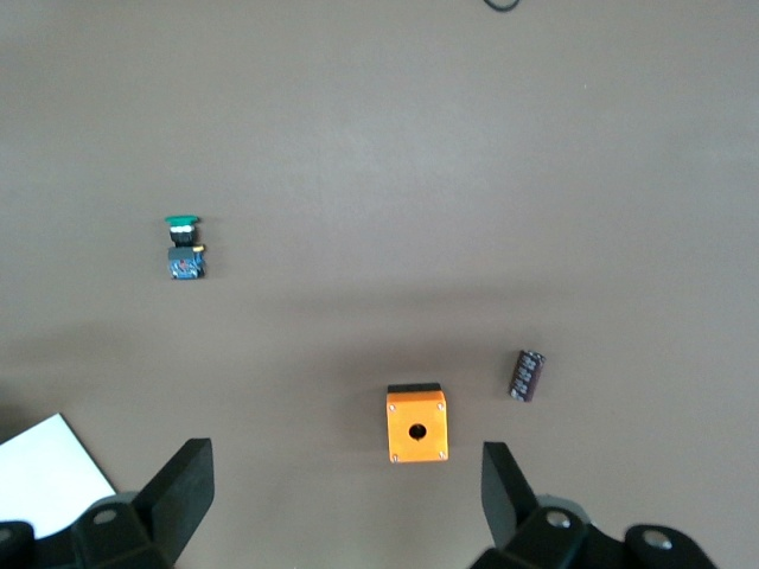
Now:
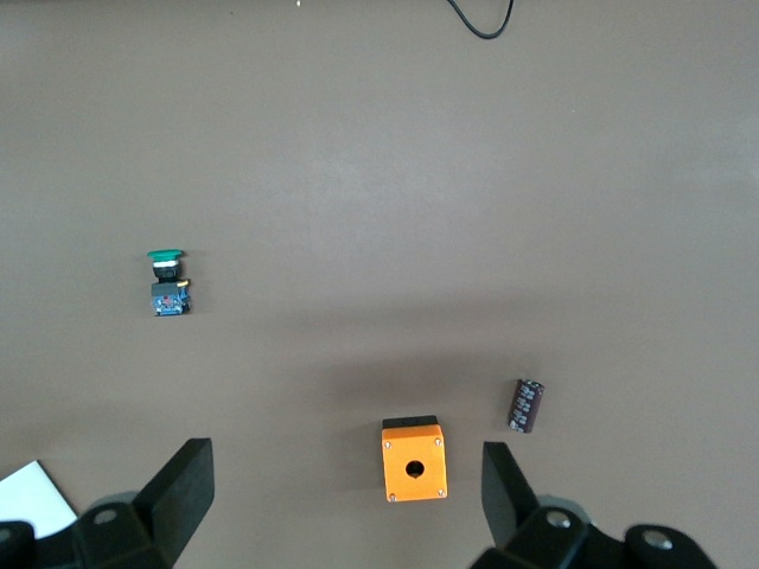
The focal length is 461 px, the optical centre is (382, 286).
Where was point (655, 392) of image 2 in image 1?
[653, 367]
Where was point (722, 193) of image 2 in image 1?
[731, 172]
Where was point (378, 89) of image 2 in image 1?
[392, 60]
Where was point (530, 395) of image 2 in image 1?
[532, 365]
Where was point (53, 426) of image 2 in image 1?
[76, 381]
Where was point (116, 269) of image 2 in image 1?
[135, 233]
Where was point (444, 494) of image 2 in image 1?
[444, 457]
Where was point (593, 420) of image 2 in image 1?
[591, 391]
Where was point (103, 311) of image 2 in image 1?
[122, 273]
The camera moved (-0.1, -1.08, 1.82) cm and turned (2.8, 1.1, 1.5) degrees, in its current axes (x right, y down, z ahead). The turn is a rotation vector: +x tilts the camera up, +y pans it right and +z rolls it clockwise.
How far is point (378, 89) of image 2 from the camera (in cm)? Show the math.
In image 1: (392, 60)
Lens distortion: small
Corrected for the turn = (392, 60) rotated by (-2.8, -1.1, -1.5) degrees = (378, 87)
Shift in y = 87 - 89 = -2 px, too small to triangulate
Depth ≈ 55.0 cm
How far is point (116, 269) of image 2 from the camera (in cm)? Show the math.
In image 1: (135, 233)
Lens distortion: small
Corrected for the turn = (135, 233) rotated by (-2.8, -1.1, -1.5) degrees = (124, 262)
Shift in x = 124 - 116 = 8 px, too small to triangulate
Depth ≈ 57.1 cm
